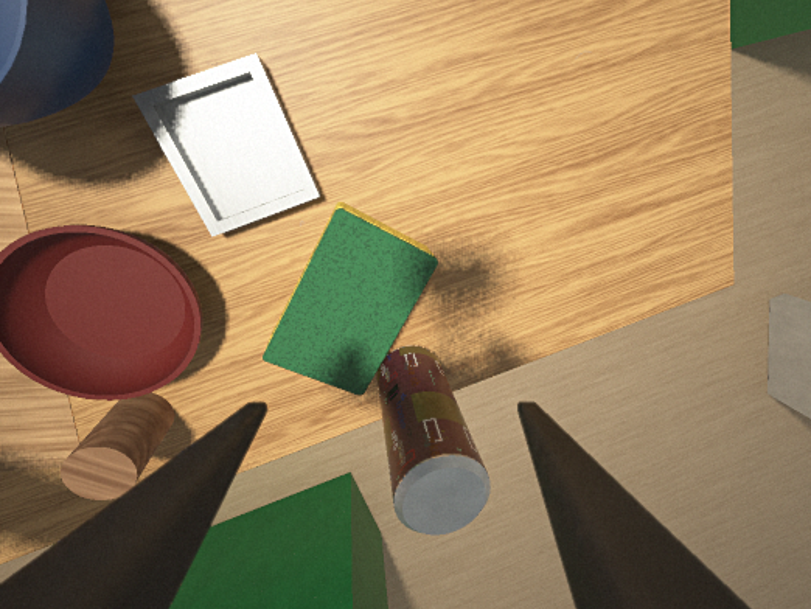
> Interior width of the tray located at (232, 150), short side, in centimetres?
5.7
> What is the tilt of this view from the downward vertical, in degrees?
22
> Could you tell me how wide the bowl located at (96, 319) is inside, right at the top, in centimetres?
10.6
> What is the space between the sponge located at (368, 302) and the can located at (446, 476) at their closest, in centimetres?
1.0
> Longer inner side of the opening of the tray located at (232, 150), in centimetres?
7.1
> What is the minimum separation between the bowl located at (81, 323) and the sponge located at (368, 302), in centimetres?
4.0
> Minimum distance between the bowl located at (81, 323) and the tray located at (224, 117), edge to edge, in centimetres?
2.6
